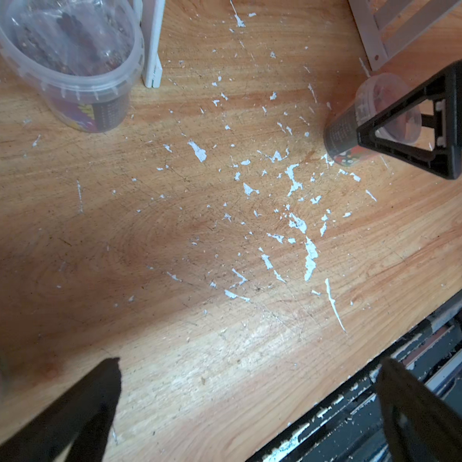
[request] How far away along the pointing direction is the container at (81, 37) from the gripper fingertips?
[reply] Measured along the approach axis, the fingertips are short of the container at (81, 37) by 10.6 cm.
[request] How big is the sideways gap from the hand to the container at (81, 37), and which way?
[reply] In the left-right direction, the container at (81, 37) is displaced from the claw by 9.0 cm to the left.
[request] The container at (81, 37): how far above or below the gripper axis, as the wrist camera sees it?
[reply] To line the gripper up with the container at (81, 37) in its own frame, it must move 10.9 cm up.
